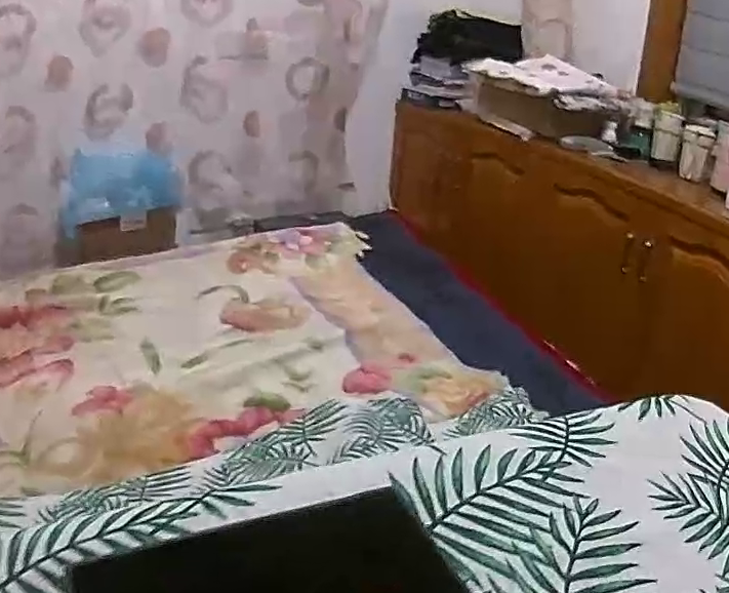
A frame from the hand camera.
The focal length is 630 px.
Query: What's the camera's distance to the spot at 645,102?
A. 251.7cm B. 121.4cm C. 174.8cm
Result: C
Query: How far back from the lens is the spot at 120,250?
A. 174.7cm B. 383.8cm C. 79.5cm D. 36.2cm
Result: A
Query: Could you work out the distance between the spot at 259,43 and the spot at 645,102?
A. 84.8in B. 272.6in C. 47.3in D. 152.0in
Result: C
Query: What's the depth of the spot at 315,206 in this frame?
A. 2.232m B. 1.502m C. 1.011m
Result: A
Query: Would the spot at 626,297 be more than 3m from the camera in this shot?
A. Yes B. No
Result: B
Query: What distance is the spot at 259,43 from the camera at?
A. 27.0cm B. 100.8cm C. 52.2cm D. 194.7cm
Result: D
